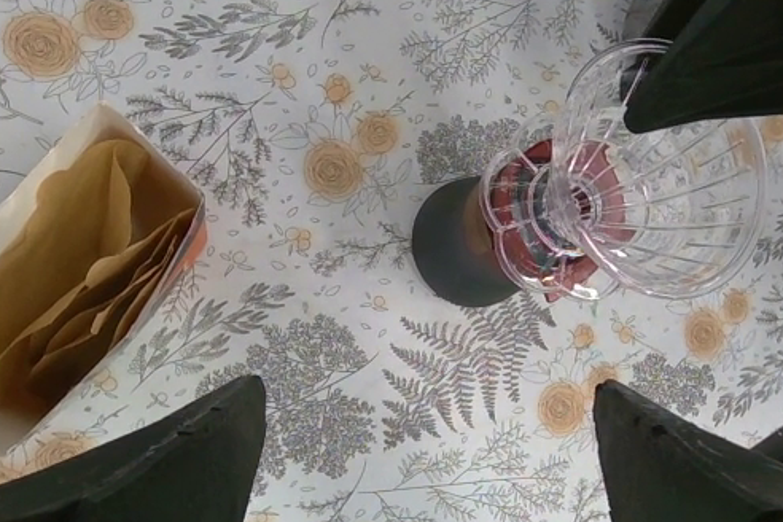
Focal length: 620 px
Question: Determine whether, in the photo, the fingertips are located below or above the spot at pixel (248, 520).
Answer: The fingertips appear above the spot at pixel (248, 520) in the photo.

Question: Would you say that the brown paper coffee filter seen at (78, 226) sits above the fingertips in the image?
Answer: Yes.

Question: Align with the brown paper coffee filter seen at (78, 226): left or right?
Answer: I'm going with left.

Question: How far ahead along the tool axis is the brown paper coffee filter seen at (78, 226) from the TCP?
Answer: Looks like 12.3 centimeters.

